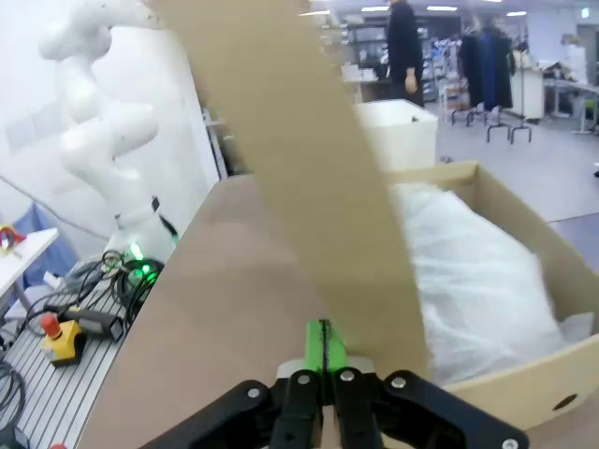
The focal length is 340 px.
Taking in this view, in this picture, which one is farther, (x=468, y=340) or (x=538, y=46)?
(x=538, y=46)

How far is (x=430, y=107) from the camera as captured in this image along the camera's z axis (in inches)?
185.63

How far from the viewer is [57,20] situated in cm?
53.8

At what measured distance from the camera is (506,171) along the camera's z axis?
2.685 m

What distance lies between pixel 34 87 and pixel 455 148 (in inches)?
152.12

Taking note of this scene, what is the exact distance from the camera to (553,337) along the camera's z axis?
214 mm

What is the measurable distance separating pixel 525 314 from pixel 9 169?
8.289 feet

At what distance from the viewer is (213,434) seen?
0.084 meters

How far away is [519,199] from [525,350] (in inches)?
7.48

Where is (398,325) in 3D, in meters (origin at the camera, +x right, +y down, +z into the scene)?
(0.035, 0.033, 0.114)

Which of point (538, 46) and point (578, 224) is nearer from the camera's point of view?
point (578, 224)

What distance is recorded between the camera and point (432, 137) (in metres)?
0.599

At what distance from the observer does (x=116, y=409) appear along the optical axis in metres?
0.321

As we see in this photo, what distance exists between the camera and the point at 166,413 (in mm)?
312

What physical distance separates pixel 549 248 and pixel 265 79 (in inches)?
13.22

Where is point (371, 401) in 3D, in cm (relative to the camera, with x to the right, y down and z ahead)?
(2.2, 5.1, 9.2)

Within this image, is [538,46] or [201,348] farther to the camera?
[538,46]
